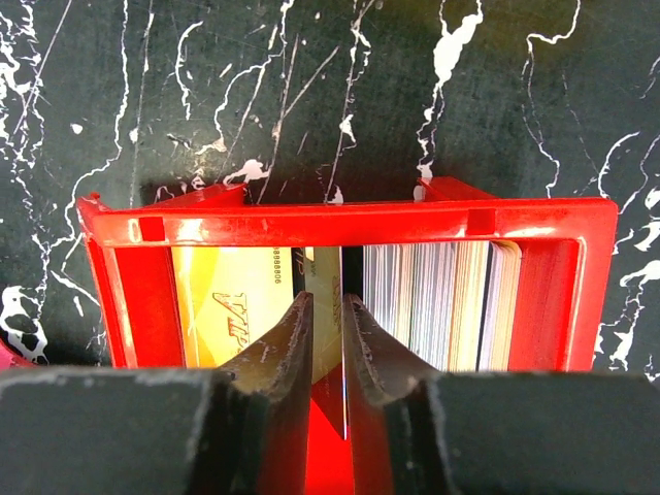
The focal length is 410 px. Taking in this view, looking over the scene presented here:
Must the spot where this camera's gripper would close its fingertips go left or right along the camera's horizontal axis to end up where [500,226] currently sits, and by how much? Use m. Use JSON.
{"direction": "right", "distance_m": 0.047}

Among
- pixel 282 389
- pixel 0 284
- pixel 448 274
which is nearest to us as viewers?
pixel 282 389

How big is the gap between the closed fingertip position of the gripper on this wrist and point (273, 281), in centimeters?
3.5

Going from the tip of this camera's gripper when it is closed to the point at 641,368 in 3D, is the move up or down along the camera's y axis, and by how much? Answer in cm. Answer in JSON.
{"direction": "down", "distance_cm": 3.8}

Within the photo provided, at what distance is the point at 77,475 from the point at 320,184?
16.1 centimetres

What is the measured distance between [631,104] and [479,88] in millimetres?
64

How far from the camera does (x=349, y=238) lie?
0.109 meters

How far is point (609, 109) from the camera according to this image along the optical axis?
6.60 inches

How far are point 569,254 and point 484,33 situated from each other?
0.101 meters

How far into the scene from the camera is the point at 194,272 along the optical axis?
0.169 m

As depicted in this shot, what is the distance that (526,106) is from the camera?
0.555 ft

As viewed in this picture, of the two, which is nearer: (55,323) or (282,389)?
(282,389)

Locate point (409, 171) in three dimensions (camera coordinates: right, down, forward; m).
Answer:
(0.034, -0.036, 0.179)

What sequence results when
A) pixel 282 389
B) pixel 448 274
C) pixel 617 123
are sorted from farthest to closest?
1. pixel 617 123
2. pixel 448 274
3. pixel 282 389

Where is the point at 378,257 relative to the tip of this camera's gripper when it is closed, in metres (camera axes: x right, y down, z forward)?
(0.018, -0.017, -0.001)

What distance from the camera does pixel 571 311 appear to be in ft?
0.391

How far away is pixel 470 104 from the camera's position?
0.559ft

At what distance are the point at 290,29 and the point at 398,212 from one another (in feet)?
0.353

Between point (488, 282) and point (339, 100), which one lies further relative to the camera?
point (339, 100)

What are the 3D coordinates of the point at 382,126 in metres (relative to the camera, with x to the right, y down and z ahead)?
(0.021, -0.054, 0.175)

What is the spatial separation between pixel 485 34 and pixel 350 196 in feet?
0.282

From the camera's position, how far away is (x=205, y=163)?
7.23 inches

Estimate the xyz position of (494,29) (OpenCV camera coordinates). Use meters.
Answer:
(0.065, -0.090, 0.162)

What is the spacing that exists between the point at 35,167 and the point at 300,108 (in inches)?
5.09

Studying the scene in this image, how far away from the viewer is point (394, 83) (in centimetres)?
17.0

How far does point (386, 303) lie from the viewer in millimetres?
154

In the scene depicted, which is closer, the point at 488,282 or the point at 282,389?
the point at 282,389
